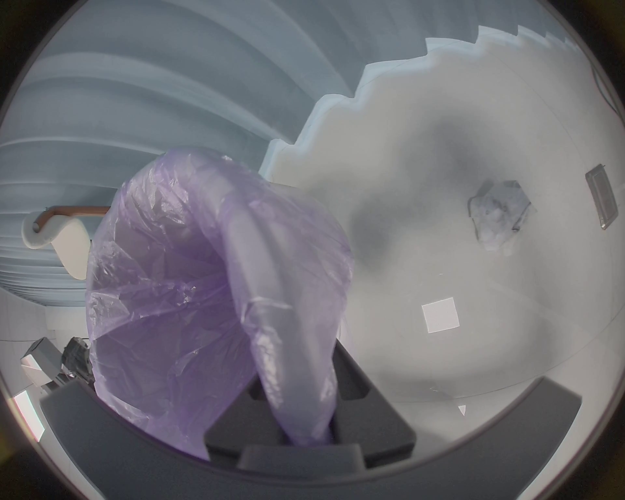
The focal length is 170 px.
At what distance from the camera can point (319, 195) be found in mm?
432

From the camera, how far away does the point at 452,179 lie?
0.795ft

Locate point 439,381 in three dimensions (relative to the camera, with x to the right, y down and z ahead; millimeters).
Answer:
(265, 273, 237)

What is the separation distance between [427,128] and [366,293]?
38.2cm

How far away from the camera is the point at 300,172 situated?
47.5 cm

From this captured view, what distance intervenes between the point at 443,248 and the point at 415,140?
0.754 ft

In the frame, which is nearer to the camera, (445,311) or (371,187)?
(445,311)

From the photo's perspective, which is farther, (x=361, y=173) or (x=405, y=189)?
(x=361, y=173)

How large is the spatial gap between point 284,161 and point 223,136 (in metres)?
0.209

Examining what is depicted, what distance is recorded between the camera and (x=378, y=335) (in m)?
0.330

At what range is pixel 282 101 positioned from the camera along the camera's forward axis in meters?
0.339

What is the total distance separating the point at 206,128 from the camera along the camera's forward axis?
357mm

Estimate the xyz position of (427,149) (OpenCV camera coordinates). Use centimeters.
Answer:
(23.4, -20.2, 26.6)

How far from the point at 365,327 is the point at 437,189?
1.064 ft

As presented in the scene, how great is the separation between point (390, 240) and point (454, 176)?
18.1 centimetres

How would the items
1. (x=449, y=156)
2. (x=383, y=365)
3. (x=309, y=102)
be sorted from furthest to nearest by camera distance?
(x=309, y=102), (x=383, y=365), (x=449, y=156)

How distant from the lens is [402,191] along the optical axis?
1.001 feet

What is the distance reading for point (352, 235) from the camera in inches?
14.83

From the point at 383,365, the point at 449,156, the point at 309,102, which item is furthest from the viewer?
the point at 309,102

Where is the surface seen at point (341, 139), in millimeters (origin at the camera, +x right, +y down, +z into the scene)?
(79, -289, 389)

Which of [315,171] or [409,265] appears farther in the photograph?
[315,171]

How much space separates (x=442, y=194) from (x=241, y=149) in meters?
0.554

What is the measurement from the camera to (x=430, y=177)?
26.8 centimetres
